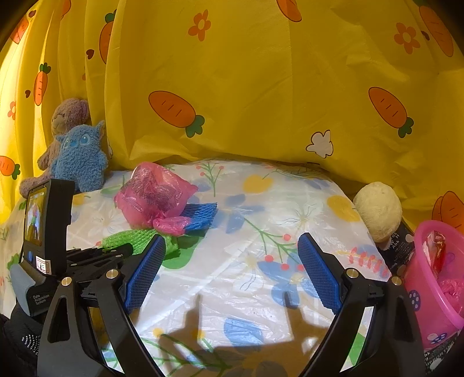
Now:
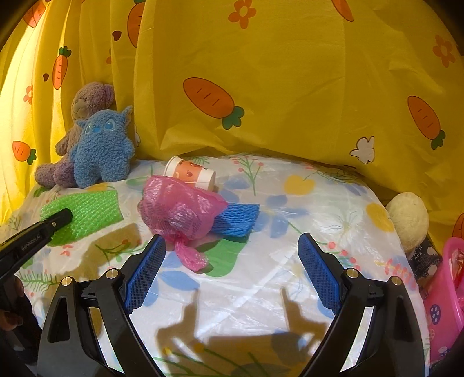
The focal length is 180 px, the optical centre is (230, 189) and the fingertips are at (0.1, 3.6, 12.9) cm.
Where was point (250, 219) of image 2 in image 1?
[208, 216]
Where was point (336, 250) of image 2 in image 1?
[292, 241]
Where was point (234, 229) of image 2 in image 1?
[193, 226]
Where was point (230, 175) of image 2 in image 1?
[193, 180]
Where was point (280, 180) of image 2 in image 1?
[240, 180]
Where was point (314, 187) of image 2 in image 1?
[273, 184]
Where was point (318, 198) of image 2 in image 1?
[275, 194]
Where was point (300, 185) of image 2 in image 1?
[258, 184]
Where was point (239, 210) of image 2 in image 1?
[198, 209]
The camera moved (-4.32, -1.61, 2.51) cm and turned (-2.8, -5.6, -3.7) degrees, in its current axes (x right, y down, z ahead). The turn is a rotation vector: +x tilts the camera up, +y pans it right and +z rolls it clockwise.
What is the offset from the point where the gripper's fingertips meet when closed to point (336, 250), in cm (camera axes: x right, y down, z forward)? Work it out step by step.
Match in image 1: (292, 241)
Lens distortion: too large to triangulate
Estimated depth ~ 21.8 cm
Right of the camera ~ 15.5 cm
Down from the camera ~ 8.8 cm
Offset = (right, down, depth) - fingertips = (15.5, 8.8, 21.8) - (0.1, 3.6, 12.9) = (15.4, 5.2, 8.9) cm
If I closed now, would that point be between the fingertips? no
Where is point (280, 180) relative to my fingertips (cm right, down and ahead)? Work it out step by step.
Match in image 1: (240, 180)
Lens distortion: too large to triangulate
Estimated depth ~ 36.3 cm
Right of the camera ~ 10.5 cm
Down from the camera ~ -2.0 cm
Offset = (right, down, depth) - fingertips = (10.5, -2.0, 36.3) - (0.1, 3.6, 12.9) = (10.4, -5.6, 23.4) cm
If I closed now, would that point be between the fingertips? no
